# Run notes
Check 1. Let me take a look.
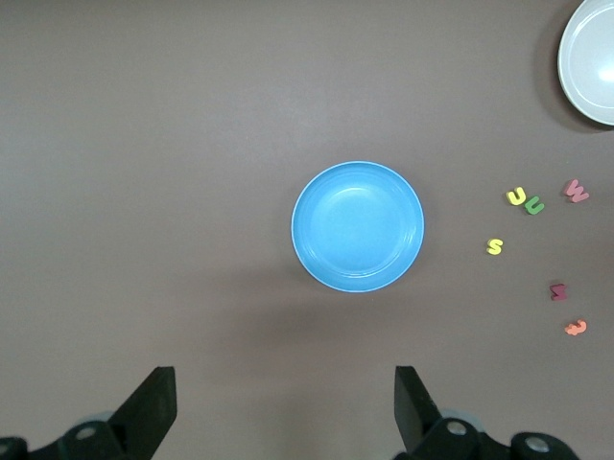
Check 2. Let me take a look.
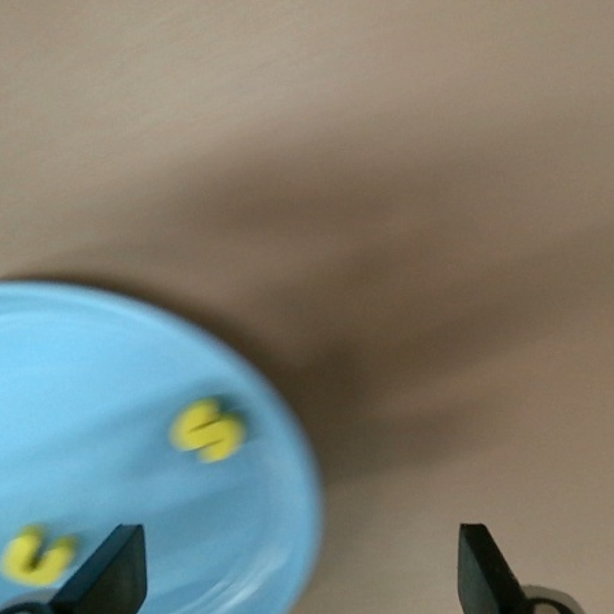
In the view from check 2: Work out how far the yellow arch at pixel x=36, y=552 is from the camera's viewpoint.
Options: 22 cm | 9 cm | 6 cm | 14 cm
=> 22 cm
